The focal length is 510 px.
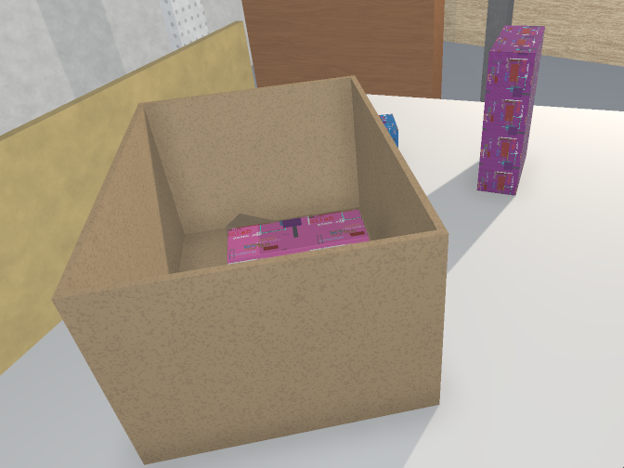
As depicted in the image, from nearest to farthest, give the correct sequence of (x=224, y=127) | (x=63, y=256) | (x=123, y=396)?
(x=123, y=396), (x=224, y=127), (x=63, y=256)

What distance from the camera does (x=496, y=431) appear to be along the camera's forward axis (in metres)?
0.49

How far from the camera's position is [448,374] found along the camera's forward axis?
548 millimetres

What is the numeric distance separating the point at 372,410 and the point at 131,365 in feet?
0.77

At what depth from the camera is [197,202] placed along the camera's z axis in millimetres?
800

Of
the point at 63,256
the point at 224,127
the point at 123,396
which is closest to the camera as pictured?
the point at 123,396

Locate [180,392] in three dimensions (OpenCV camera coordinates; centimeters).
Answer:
(-11.5, 13.9, 45.8)

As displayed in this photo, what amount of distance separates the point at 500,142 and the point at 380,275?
476 millimetres

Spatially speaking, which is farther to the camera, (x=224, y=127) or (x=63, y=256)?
(x=63, y=256)

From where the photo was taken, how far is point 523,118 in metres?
0.74

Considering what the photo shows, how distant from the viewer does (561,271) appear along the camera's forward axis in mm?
659

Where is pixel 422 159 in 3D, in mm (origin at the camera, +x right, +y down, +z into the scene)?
(213, -143, 956)

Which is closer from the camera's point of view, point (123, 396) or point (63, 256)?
point (123, 396)

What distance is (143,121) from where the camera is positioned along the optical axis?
0.69 meters

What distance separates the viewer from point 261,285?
400 millimetres

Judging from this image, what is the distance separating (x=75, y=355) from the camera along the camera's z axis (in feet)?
2.11

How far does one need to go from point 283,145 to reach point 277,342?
15.53 inches

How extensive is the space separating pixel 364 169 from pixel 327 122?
0.09 metres

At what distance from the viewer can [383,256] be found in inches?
15.69

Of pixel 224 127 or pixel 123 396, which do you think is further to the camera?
pixel 224 127

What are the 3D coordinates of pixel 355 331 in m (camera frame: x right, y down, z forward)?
(0.038, 0.086, 0.442)

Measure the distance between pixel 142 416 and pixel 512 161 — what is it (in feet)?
2.08

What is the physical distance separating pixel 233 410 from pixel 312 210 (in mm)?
412
